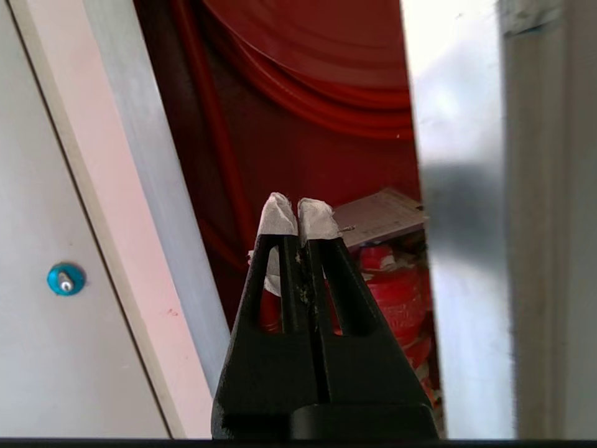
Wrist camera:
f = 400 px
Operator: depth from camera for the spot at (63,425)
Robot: Looks like 590 millimetres.
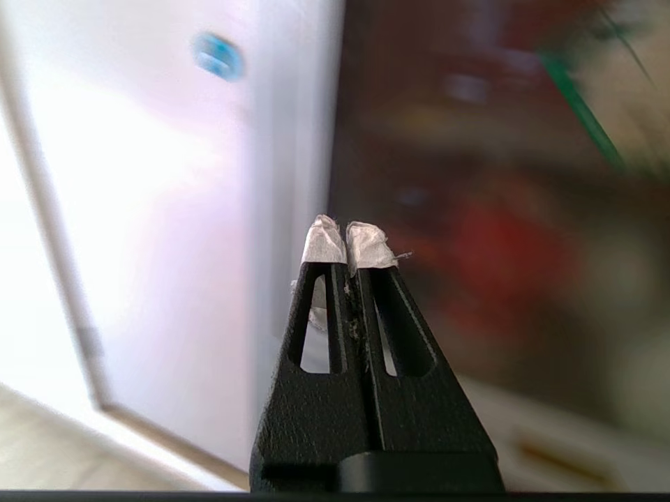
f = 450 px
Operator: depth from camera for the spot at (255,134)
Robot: Looks like 631 millimetres.
